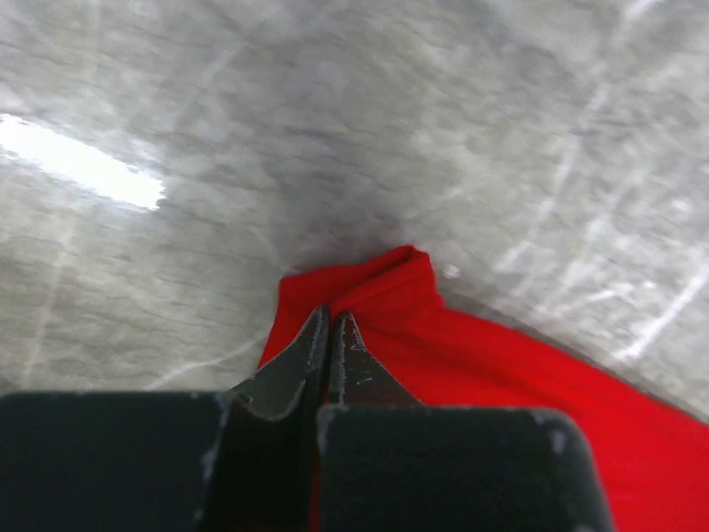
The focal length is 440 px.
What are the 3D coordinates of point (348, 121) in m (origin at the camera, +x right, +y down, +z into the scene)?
(-0.002, -0.050, 0.147)

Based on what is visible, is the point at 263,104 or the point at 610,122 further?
the point at 610,122

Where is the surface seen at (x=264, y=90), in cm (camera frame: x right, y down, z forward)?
(-2.8, -5.6, 13.6)

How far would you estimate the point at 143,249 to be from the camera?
0.495ft

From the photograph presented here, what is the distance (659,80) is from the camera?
169 mm

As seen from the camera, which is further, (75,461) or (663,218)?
(663,218)

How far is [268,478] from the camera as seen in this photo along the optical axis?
0.178 ft

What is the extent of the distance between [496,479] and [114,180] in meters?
0.144

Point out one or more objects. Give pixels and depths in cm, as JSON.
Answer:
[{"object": "red cloth", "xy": [465, 355], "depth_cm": 20.5}]

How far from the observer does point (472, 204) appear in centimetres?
17.5

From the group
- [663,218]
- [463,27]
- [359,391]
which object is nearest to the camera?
[359,391]

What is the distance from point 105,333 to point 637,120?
0.227 m

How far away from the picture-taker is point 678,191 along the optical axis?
20.0 centimetres

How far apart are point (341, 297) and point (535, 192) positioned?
0.092 m

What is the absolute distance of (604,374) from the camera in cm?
24.4

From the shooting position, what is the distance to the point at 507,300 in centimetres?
20.6

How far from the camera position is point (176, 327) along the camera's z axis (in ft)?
0.554

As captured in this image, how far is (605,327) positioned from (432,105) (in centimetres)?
16.4
